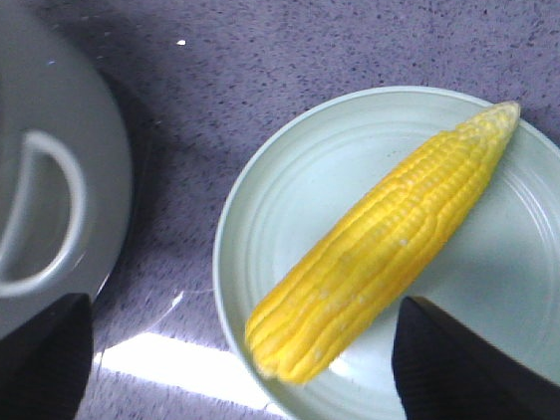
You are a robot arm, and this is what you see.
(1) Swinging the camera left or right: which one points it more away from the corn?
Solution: Left.
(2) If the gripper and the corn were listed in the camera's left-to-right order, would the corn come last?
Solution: Yes.
